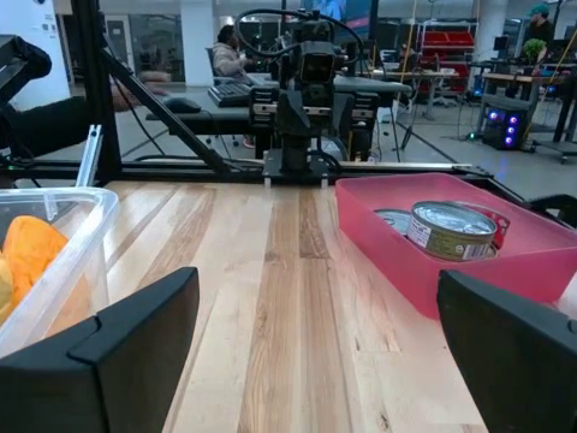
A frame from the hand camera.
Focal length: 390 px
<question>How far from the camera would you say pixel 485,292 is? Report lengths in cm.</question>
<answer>9 cm.</answer>
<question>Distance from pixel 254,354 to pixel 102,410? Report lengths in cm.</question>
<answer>28 cm.</answer>
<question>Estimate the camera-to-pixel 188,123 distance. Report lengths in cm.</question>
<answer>112 cm.</answer>
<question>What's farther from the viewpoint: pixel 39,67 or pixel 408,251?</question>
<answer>Pixel 39,67.</answer>
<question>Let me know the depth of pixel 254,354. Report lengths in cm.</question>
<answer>33 cm.</answer>
